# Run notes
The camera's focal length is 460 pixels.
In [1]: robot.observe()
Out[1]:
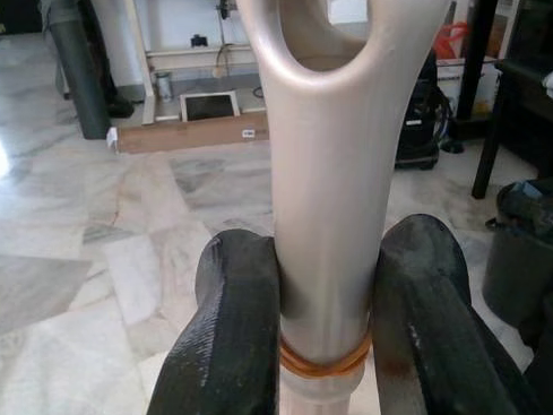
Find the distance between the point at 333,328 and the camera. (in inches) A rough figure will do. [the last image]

4

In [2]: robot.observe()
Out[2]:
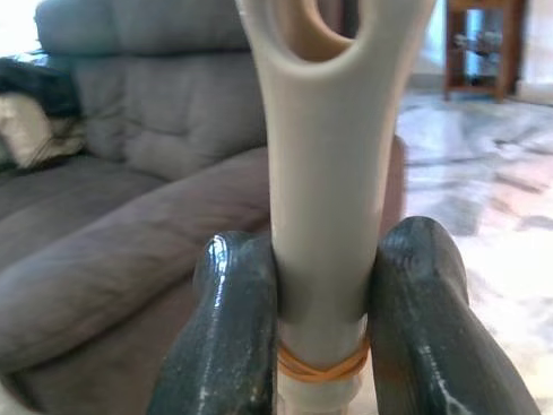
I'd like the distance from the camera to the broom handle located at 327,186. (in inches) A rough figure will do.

3

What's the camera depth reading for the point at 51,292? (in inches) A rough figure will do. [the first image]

48

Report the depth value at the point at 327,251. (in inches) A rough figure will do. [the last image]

3

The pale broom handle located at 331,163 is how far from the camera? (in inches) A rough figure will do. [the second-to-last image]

3

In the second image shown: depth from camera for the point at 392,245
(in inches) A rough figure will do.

4

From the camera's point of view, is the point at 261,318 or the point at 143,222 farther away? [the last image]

point at 143,222

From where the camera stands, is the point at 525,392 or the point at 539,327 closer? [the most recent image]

point at 525,392

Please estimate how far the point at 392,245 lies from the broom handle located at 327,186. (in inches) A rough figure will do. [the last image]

1

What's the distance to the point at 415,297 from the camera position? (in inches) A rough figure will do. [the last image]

3

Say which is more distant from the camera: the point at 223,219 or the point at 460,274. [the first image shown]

point at 223,219

